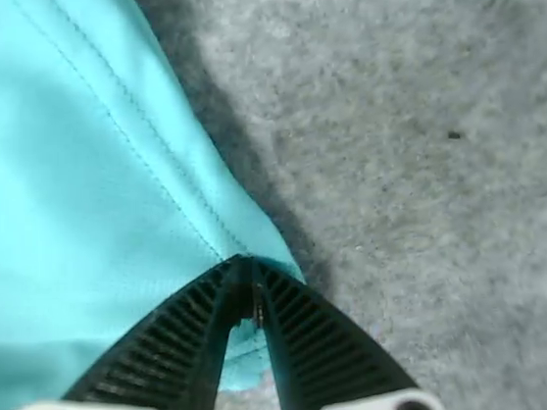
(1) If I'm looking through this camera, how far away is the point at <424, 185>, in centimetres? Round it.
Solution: Somewhere near 12 cm.
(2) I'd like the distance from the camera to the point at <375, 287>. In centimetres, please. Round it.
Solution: Somewhere near 13 cm.
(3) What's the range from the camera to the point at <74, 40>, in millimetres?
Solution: About 119 mm from the camera.
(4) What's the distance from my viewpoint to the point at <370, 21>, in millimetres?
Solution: It's roughly 113 mm from the lens.
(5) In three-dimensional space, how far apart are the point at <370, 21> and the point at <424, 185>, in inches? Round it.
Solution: Straight line: 2 in.
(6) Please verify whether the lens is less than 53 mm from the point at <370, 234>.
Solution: no
